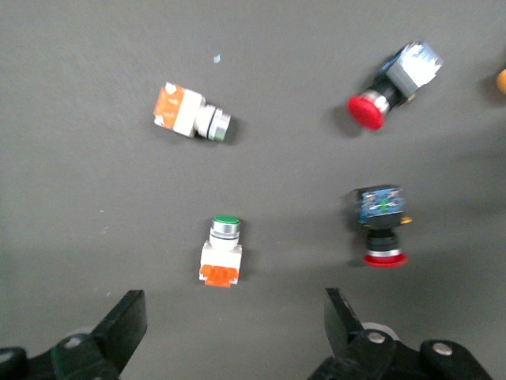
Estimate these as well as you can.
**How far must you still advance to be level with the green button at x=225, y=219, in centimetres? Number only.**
12.9

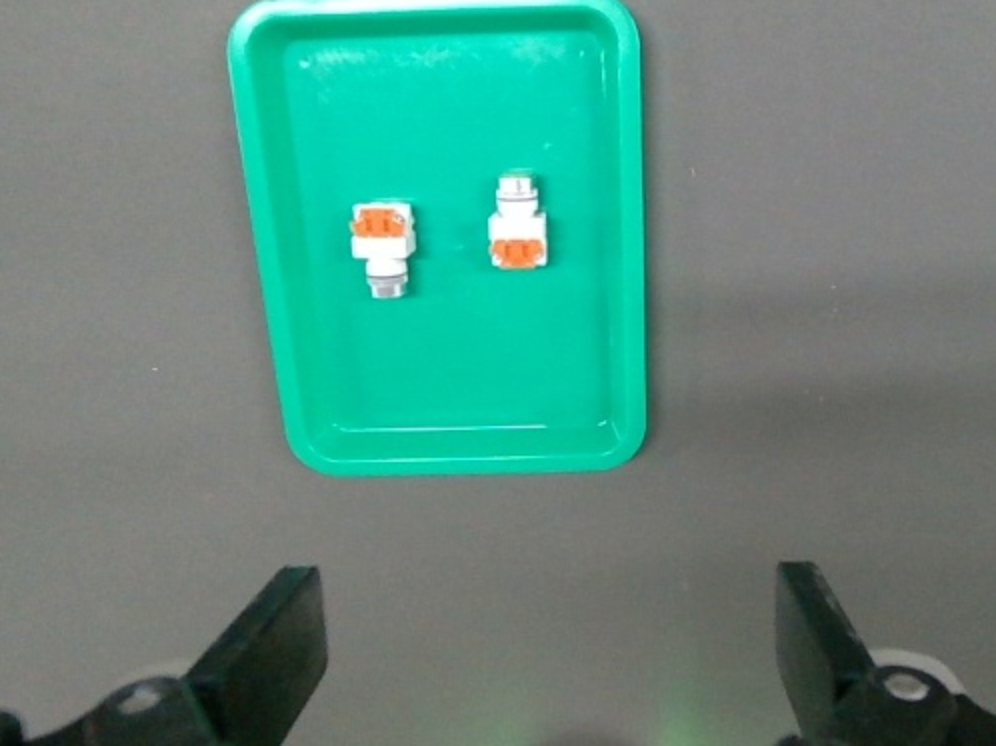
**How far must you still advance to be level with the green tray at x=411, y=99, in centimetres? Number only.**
37.8

